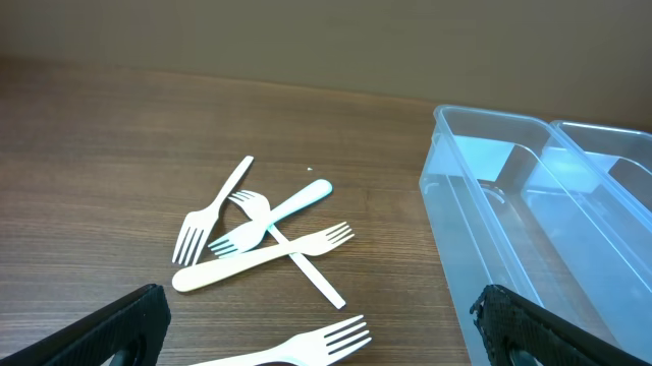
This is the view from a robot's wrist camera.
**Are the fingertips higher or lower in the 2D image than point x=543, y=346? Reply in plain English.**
In the 2D image, the fingertips appear higher than point x=543, y=346.

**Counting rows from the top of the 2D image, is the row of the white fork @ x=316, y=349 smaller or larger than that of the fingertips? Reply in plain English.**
The row number is larger for the white fork @ x=316, y=349.

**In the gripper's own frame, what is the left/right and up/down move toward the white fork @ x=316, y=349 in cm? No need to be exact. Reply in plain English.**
To face the white fork @ x=316, y=349 head-on, the hand should translate 1 centimeter left and 14 centimeters down.

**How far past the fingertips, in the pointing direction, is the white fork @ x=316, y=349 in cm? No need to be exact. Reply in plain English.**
The white fork @ x=316, y=349 lies ahead of the gripper tips, along the gripper axis, by 9 centimeters.

